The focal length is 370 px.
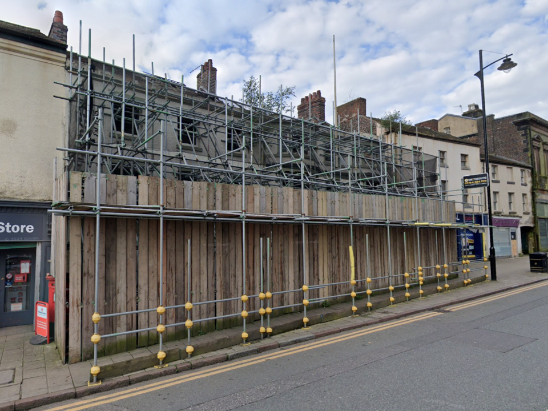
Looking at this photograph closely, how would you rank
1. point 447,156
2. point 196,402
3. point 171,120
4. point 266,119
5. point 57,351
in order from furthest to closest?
point 447,156
point 266,119
point 171,120
point 57,351
point 196,402

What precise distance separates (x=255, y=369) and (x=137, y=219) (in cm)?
353

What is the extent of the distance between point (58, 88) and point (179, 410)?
10609 millimetres

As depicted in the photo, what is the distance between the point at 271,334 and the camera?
26.4 ft

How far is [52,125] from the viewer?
1142 cm

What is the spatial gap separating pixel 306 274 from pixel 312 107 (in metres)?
12.8

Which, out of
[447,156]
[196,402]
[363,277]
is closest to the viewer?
[196,402]

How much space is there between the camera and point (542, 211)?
29.5 m

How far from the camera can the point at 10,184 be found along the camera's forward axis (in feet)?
35.2

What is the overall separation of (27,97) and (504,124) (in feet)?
114

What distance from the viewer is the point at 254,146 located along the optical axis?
15235 millimetres

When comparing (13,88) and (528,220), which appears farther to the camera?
(528,220)

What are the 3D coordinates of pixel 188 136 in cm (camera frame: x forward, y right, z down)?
(1191, -265, -219)

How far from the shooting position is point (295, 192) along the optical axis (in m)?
9.40

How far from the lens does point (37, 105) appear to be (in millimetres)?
11317

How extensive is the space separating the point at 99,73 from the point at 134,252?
8027 mm

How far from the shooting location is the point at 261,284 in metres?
8.63

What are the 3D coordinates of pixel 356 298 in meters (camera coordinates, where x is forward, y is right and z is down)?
(10.77, 2.46, 2.77)

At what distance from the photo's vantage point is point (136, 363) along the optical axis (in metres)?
6.39

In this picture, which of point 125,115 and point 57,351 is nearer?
point 57,351

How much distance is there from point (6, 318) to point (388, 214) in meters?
11.2

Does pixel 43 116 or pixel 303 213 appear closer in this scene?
pixel 303 213

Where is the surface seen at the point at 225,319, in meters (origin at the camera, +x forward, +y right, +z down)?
(8.13, -1.03, 2.49)
